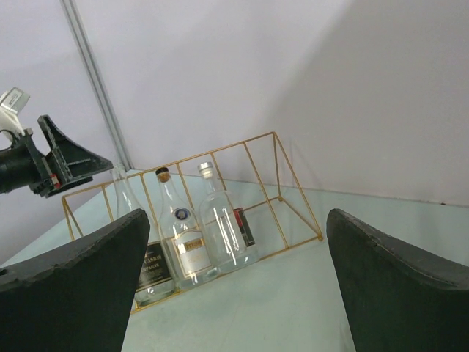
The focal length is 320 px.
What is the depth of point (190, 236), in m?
0.623
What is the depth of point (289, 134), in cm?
88.7
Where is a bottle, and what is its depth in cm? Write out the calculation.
Pixel: (194, 270)
Endpoints: (160, 234), (196, 219)
Size in the image = √((196 - 160)² + (234 - 219)²) = 39 px
Actual size ≈ 8.0 cm
Distance from the camera = focal length · actual size / size in the image = 320 · 8.0 / 39 = 65.6 cm
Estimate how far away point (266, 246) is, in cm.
74.9
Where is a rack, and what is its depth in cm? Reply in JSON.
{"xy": [276, 196], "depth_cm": 92.0}
